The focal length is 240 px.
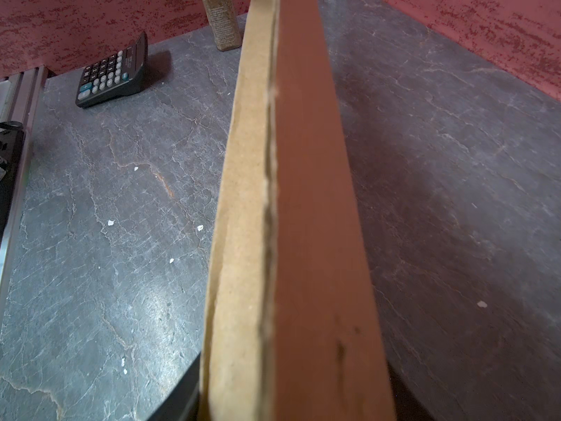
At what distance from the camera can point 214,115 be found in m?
0.373

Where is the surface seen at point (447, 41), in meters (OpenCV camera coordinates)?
(0.294, -0.277, 0.398)

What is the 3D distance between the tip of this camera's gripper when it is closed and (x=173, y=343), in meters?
0.175

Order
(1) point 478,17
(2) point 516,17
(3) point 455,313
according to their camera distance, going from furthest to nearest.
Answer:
(1) point 478,17
(2) point 516,17
(3) point 455,313

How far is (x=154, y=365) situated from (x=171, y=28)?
655 millimetres

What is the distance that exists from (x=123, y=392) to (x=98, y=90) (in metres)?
0.436

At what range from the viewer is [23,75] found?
19.93 inches

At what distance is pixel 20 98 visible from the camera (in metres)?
0.462

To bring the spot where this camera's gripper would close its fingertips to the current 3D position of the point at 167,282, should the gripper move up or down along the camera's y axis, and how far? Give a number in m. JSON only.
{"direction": "down", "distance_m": 0.022}

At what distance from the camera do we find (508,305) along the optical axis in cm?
20.3

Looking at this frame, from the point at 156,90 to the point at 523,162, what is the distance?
1.807ft

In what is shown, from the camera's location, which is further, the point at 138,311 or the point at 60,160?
the point at 60,160

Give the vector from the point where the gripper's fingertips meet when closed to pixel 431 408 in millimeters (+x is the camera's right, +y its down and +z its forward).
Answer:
(113, 92, 83)

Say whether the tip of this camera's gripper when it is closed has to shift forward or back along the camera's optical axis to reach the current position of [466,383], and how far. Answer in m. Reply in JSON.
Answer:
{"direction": "forward", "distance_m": 0.087}

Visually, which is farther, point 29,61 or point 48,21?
point 29,61

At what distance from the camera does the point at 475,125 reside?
303 millimetres

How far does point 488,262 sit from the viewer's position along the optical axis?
0.222m

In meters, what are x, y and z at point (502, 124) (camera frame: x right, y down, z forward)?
(0.292, -0.105, 0.299)

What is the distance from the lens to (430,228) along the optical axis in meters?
0.245

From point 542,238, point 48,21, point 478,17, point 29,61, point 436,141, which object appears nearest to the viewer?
point 542,238

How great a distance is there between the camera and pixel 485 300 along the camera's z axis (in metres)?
0.207

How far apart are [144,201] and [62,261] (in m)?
0.104

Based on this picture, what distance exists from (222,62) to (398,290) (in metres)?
0.458

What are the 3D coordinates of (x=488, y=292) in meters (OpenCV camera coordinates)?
(0.188, 0.069, 0.210)

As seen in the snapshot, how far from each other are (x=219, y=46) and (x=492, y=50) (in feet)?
1.581

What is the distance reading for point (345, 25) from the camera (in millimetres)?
464

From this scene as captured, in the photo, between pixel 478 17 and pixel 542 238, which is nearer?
pixel 542 238
